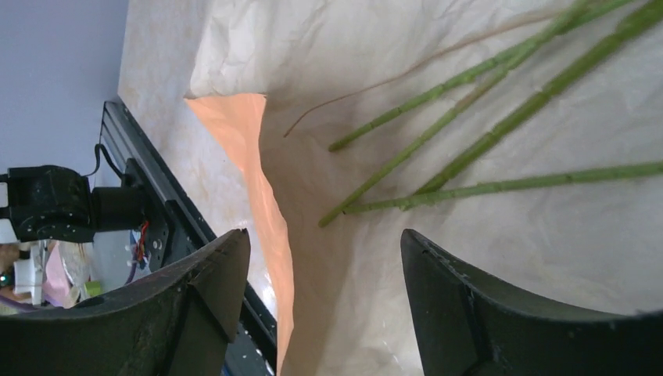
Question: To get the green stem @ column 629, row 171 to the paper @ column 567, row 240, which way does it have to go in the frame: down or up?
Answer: down

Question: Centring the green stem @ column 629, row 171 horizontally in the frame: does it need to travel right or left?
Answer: left

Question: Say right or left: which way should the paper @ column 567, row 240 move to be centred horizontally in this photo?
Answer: left

